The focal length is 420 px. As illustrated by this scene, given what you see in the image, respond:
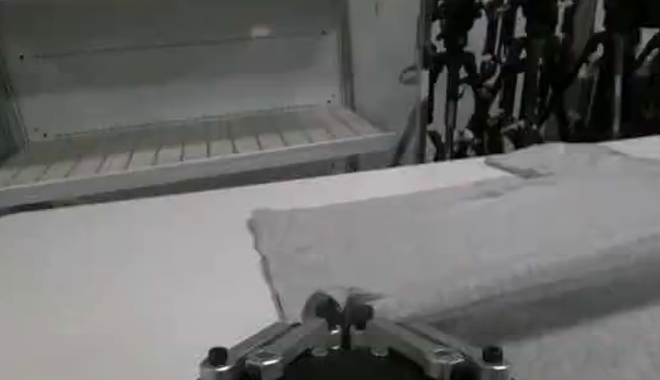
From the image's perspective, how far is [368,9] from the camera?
1087mm

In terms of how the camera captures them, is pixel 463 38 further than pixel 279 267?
Yes

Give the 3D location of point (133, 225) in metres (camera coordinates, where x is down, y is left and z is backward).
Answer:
(0.042, 0.227, -0.471)

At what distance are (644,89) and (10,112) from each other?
5.875 feet

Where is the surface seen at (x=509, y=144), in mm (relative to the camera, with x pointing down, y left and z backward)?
(-132, -522, -1229)

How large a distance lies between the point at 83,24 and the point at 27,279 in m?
0.913

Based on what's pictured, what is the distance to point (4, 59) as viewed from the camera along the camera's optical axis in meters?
1.025

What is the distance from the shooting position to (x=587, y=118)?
4.581 ft

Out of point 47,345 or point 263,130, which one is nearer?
point 47,345

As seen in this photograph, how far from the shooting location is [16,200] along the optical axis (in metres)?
0.792

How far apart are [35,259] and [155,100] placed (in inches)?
32.83

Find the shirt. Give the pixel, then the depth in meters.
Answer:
[517,237], 0.402 meters

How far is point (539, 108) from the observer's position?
1361mm

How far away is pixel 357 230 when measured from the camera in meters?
0.435

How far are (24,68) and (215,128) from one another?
0.502 meters

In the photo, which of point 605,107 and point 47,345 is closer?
point 47,345

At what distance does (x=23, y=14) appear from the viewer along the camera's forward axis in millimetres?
1013

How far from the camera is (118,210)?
514 mm
